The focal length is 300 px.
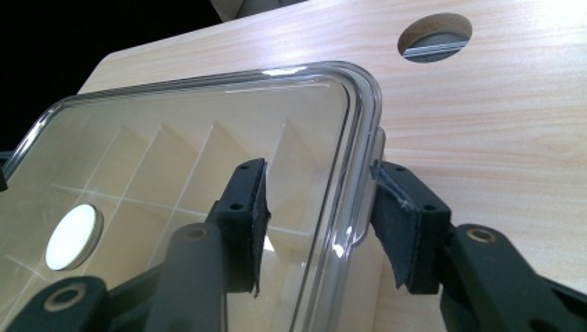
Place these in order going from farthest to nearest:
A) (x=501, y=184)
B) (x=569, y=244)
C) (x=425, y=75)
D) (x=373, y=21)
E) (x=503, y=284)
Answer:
(x=373, y=21), (x=425, y=75), (x=501, y=184), (x=569, y=244), (x=503, y=284)

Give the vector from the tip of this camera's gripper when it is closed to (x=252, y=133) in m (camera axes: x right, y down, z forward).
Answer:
(-0.034, -0.027, 0.076)

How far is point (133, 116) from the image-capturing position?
22.0cm

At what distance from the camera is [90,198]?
229mm

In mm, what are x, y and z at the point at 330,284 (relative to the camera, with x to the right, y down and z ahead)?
(10, 31, 78)

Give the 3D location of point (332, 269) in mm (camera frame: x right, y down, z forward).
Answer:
(11, 27, 80)

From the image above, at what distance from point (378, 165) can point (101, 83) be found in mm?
523

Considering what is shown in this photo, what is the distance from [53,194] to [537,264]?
0.338 metres

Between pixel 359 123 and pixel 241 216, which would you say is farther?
pixel 359 123

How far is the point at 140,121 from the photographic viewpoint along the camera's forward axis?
0.222m

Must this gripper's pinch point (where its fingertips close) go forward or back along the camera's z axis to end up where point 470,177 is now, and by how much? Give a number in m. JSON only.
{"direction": "forward", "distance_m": 0.049}

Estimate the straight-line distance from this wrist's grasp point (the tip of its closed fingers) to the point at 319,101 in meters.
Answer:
0.039

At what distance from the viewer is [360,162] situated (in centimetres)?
9.3

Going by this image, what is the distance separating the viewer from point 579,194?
0.450 ft

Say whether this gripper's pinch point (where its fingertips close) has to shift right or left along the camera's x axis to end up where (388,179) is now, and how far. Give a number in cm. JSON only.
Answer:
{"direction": "right", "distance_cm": 1.9}

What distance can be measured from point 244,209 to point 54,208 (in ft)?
0.882

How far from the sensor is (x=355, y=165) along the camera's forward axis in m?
0.093

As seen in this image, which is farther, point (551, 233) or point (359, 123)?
point (551, 233)

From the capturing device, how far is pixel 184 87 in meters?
0.180

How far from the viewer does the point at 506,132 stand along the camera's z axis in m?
0.164

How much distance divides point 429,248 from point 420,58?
18.3 centimetres

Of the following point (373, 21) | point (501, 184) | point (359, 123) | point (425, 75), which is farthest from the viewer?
point (373, 21)

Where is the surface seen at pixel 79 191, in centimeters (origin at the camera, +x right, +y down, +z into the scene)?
(-17.2, 2.1, 24.1)

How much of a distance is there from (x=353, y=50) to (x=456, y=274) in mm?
219

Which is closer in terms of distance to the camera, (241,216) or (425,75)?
(241,216)

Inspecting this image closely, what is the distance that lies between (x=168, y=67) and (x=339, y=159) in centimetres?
36.8

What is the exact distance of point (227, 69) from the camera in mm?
323
